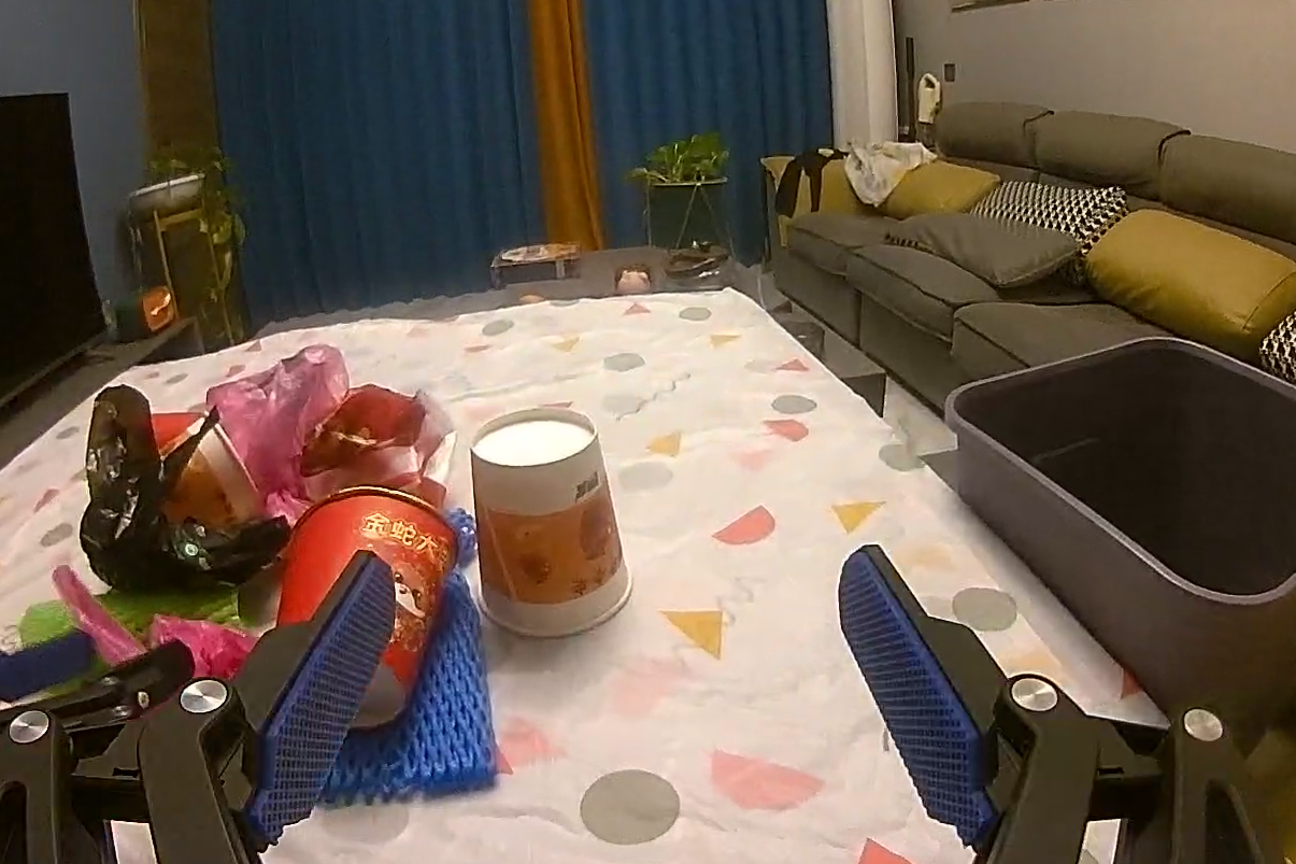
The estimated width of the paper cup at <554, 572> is 5.6 cm.
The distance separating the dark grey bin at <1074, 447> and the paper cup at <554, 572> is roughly 34.7 cm.
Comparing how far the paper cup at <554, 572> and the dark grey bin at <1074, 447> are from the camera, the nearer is the paper cup.
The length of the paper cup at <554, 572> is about 9.8 cm.
